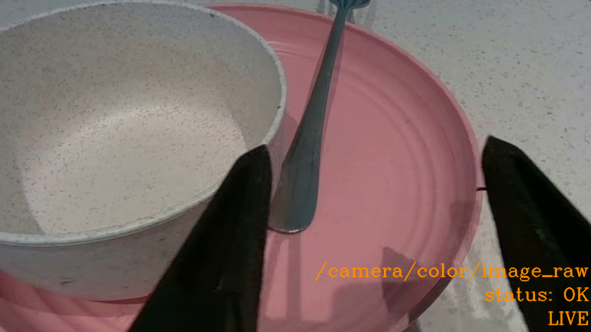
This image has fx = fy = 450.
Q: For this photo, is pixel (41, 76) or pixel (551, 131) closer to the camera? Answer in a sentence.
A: Of pixel (41, 76) and pixel (551, 131), the shallower in depth is pixel (41, 76).
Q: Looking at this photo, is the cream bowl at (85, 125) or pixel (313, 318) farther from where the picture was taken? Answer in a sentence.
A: In terms of distance to the camera, between the cream bowl at (85, 125) and pixel (313, 318) the larger belongs to the cream bowl at (85, 125).
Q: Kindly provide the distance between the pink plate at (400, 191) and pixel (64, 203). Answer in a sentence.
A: Between the pink plate at (400, 191) and pixel (64, 203), the distance is 13.6 centimetres.
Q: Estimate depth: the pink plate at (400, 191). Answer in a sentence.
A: The pink plate at (400, 191) is at a depth of 18.9 centimetres.
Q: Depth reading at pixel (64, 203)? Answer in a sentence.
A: Pixel (64, 203) is at a depth of 18.6 centimetres.
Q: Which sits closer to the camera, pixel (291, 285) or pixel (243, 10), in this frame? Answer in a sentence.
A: The nearer to the camera, of pixel (291, 285) and pixel (243, 10), is pixel (291, 285).
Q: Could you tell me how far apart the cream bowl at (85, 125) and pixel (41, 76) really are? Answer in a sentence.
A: The vector from the cream bowl at (85, 125) to pixel (41, 76) has a length of 2.6 centimetres.
